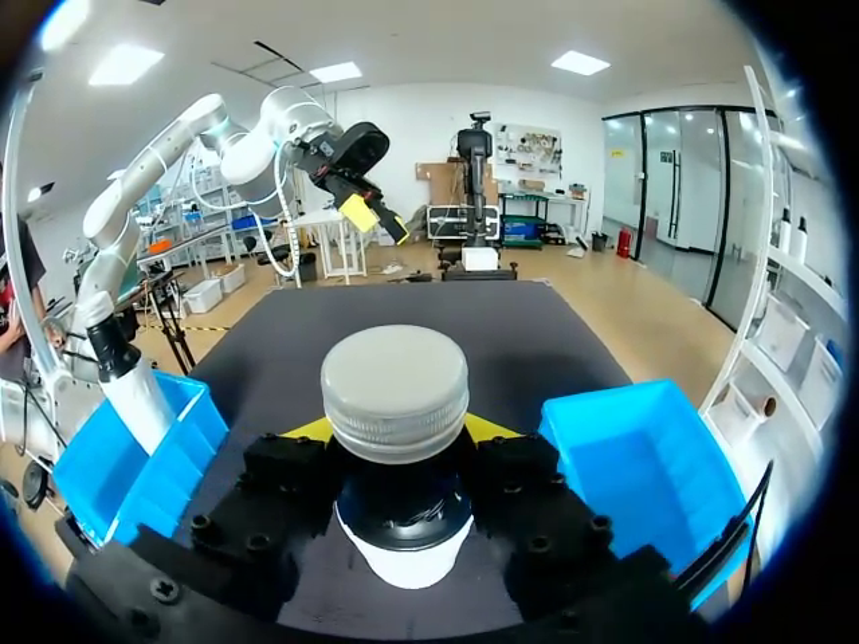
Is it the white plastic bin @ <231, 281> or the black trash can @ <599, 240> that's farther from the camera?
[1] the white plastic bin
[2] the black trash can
[2] the black trash can
